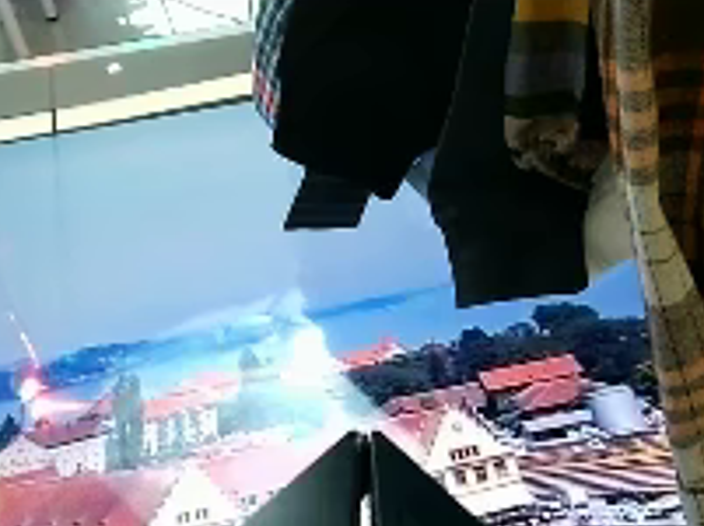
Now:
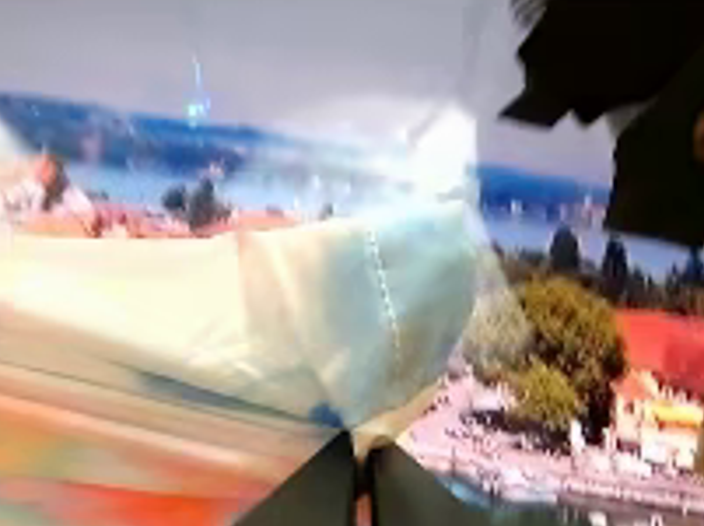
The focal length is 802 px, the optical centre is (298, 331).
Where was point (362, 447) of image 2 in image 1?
moved
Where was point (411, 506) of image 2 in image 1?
on the gripper
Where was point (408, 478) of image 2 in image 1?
on the gripper
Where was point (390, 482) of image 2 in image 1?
on the gripper
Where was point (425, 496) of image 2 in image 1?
on the gripper
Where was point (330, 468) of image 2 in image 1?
on the gripper
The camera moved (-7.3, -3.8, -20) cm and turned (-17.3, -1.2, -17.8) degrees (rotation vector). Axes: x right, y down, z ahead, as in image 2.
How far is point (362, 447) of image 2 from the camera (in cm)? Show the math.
Match in image 1: it moved, so can't triangulate
Depth by eye ≈ 15.2 cm
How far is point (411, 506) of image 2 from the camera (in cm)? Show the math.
Match in image 1: it moves with the camera, so can't triangulate
Depth by eye ≈ 12.6 cm
